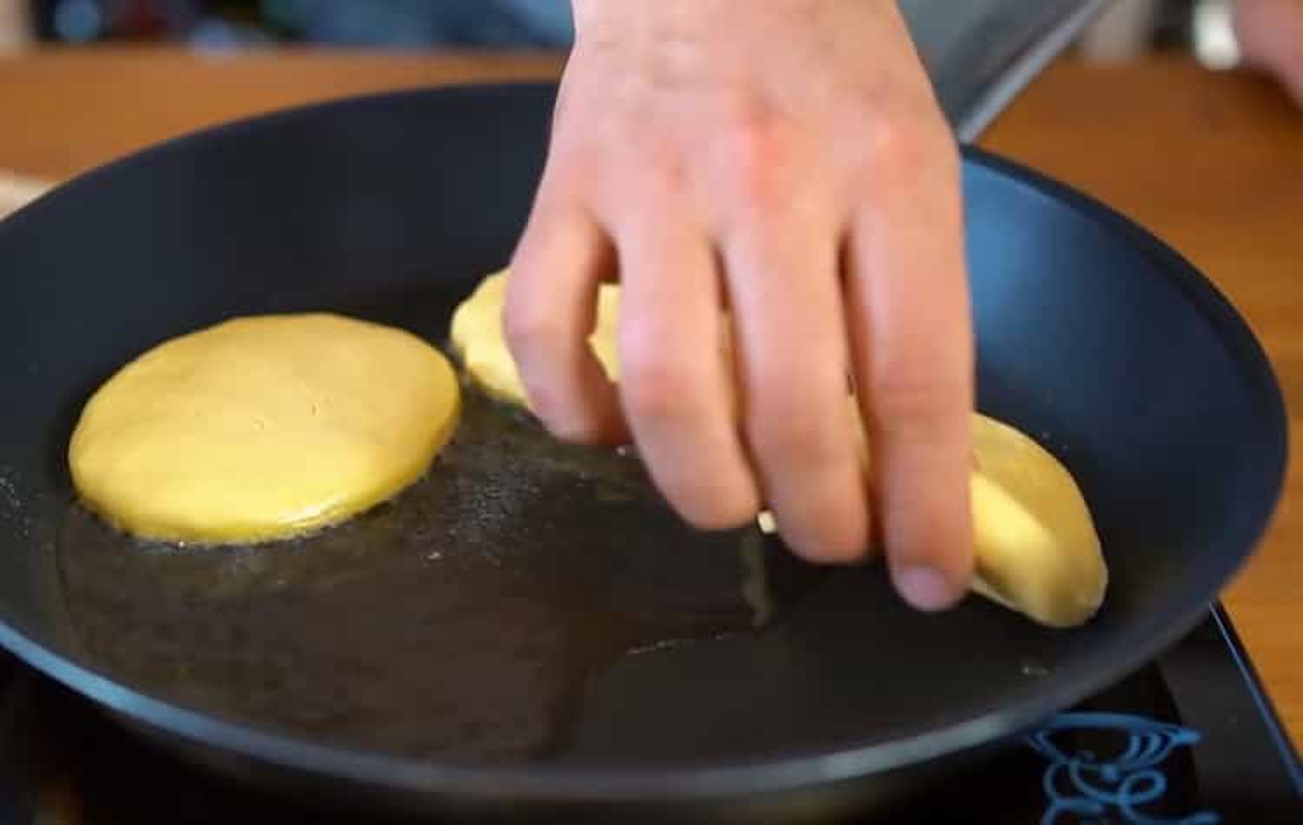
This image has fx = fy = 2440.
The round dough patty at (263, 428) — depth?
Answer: 0.515 meters
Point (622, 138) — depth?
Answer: 0.404 meters
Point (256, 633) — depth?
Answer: 0.462 meters
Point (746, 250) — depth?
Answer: 0.389 meters
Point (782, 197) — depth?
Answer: 0.392 meters
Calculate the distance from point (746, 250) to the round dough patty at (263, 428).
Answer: 0.162 meters
